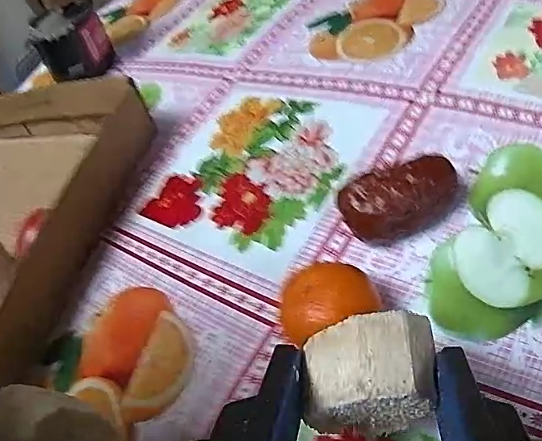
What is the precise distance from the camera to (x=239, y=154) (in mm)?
244

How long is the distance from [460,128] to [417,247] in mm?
64

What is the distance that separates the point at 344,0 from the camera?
31.2 cm

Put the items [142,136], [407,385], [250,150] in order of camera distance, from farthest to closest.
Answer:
[142,136] > [250,150] > [407,385]

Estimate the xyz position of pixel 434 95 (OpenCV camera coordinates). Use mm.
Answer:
(75, -60, 221)

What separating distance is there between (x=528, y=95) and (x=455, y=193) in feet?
0.22

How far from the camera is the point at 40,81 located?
0.40m

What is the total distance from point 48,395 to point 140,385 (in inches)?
2.81

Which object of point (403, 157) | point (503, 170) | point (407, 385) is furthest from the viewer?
point (403, 157)

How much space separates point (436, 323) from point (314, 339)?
0.06m

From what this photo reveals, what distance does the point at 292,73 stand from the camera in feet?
0.89

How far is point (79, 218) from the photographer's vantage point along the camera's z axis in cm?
23.0

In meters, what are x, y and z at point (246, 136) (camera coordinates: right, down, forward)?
(-0.013, -0.043, 0.251)

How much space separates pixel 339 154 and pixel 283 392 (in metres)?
0.14

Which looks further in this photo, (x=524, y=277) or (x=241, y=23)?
(x=241, y=23)

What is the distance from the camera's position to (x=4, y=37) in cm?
186.5

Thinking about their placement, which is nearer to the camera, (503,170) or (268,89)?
(503,170)

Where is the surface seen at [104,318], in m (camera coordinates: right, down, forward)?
(-0.075, 0.042, 0.210)

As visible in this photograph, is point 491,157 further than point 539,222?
Yes

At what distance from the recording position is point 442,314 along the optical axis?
0.510ft

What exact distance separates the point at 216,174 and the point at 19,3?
2.19 meters

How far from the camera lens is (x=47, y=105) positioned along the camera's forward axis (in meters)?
0.30

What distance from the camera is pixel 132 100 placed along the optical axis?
257 millimetres
